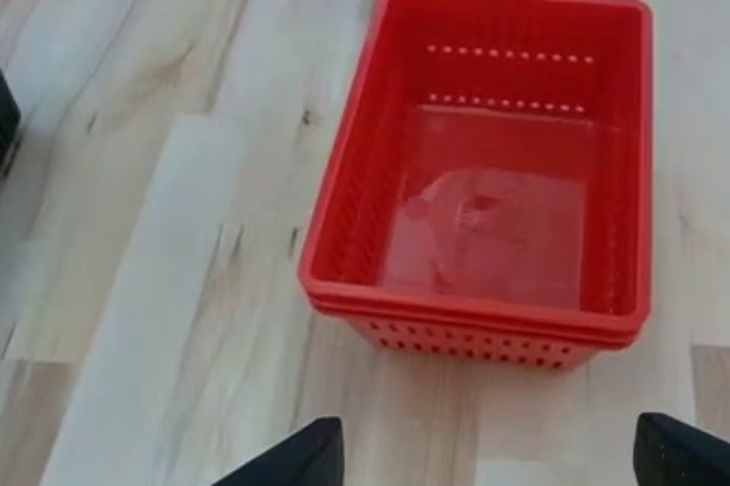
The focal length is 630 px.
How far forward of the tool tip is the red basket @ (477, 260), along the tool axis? Roughly 18.4 centimeters ahead of the tips.
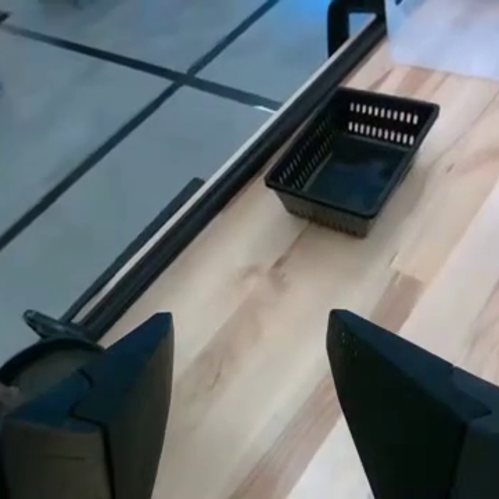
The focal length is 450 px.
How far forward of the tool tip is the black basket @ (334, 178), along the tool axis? Roughly 39.7 centimeters ahead of the tips.
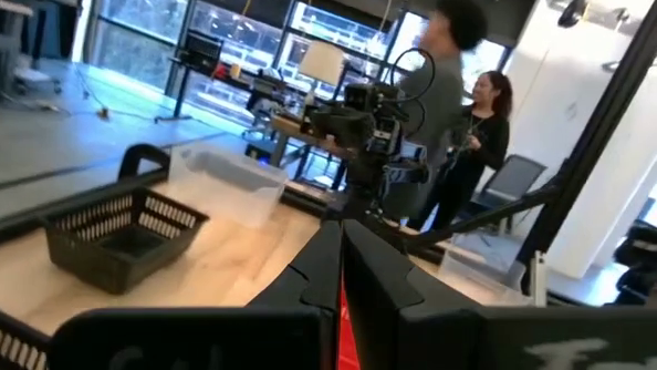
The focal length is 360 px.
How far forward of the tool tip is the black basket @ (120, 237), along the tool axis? Roughly 29.4 centimeters ahead of the tips.
